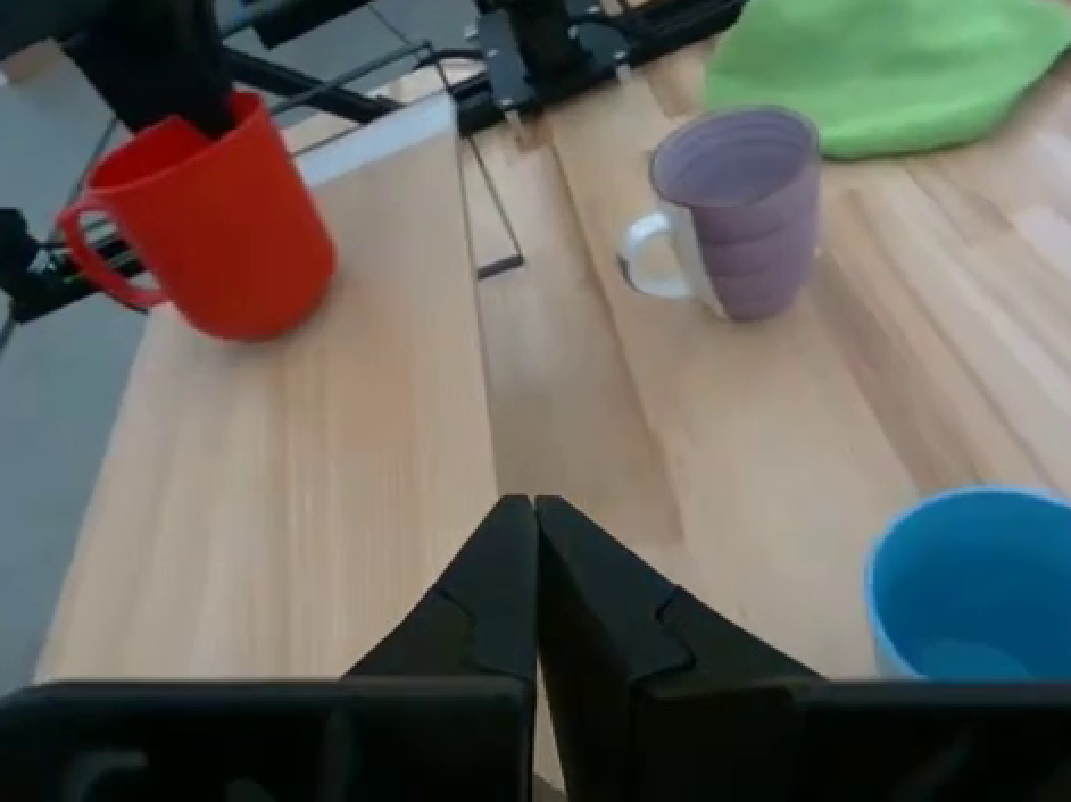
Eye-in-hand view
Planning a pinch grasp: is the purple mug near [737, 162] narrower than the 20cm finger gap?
Yes
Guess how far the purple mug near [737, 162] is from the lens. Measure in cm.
Approx. 43.0cm
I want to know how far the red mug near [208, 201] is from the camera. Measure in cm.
Approx. 30.5cm
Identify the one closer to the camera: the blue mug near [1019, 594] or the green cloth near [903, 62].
The blue mug
